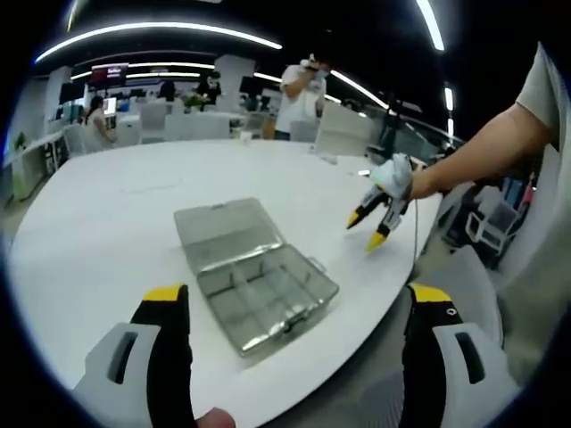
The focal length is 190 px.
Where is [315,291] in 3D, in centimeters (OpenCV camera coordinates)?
(3.4, 13.0, 27.4)

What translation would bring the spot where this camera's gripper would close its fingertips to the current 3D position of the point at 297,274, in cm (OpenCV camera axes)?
(1.0, 6.1, 17.9)

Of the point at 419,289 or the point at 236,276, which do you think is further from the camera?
the point at 236,276

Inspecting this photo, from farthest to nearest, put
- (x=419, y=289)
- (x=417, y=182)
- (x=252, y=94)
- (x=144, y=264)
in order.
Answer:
(x=252, y=94), (x=417, y=182), (x=144, y=264), (x=419, y=289)

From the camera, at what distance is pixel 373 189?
0.41 m

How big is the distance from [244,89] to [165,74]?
2424mm

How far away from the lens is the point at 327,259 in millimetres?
367

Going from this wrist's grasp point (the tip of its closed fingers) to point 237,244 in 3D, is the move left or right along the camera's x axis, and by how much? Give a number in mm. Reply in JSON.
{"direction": "left", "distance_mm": 86}

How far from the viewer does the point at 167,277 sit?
0.23m

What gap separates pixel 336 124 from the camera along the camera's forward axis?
1212 mm

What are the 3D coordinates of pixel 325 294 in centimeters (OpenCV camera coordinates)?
(4.7, 12.8, 25.6)

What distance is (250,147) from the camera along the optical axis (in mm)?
1044

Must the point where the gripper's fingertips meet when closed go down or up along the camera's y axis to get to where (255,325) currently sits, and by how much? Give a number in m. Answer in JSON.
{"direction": "down", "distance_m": 0.108}

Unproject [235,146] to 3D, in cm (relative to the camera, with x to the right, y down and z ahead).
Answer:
(-33.3, -34.9, 101.1)

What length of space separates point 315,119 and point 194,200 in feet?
4.40

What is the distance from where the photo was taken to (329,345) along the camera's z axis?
0.680ft

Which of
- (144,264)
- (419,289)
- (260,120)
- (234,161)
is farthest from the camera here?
(260,120)

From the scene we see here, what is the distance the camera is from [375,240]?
14.71 inches

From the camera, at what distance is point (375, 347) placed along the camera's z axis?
213 millimetres

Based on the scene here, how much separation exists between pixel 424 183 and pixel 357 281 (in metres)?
0.25

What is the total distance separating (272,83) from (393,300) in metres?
5.08

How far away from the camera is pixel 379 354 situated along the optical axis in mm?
196

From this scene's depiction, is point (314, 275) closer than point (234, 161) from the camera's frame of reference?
Yes

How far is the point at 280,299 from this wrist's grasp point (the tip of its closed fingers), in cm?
16.6

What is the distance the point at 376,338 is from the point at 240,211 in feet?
1.07

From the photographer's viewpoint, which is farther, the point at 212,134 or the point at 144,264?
the point at 212,134

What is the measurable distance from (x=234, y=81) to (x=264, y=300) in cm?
516.5
